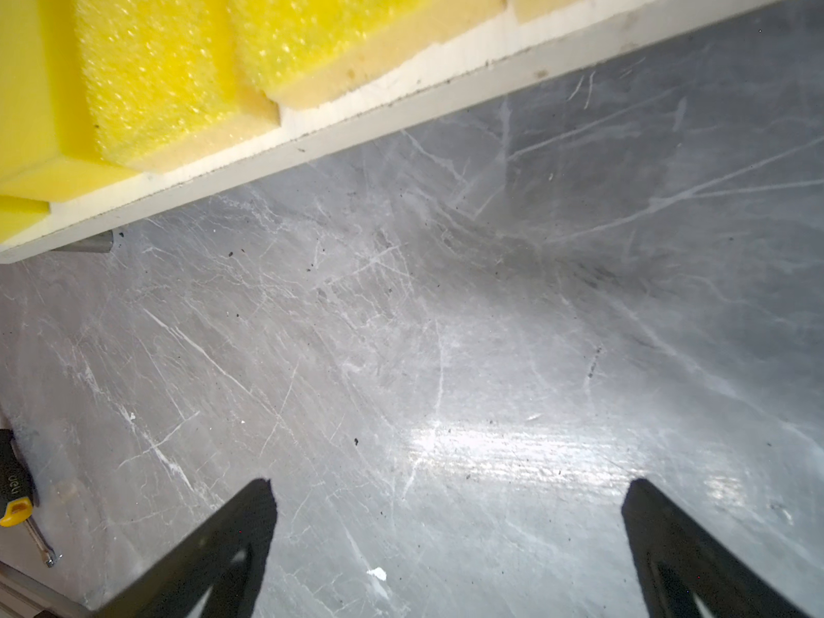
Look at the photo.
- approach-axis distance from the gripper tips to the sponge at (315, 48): 0.045 meters
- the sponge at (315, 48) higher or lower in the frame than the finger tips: higher
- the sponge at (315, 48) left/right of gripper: left
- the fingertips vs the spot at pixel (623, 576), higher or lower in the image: higher
